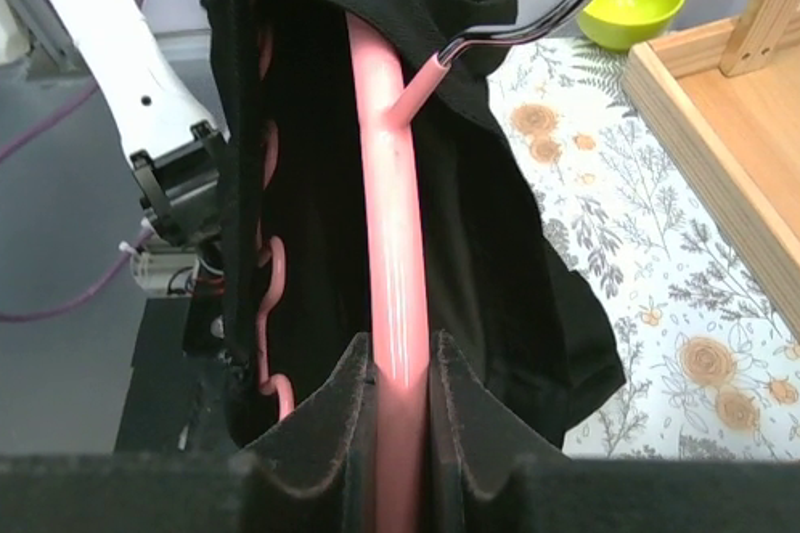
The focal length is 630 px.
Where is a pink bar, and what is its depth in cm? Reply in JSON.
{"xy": [389, 159], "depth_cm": 12.8}
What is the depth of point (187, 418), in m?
0.494
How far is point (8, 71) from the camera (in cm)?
74.1
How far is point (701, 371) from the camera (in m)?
0.475
